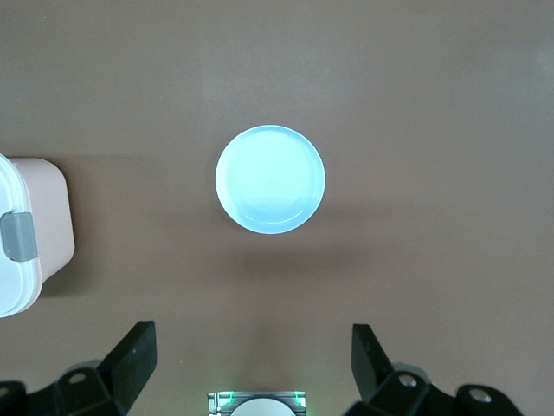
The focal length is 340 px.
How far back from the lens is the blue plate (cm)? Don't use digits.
Fifty-eight centimetres.

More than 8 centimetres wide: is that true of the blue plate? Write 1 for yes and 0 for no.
1

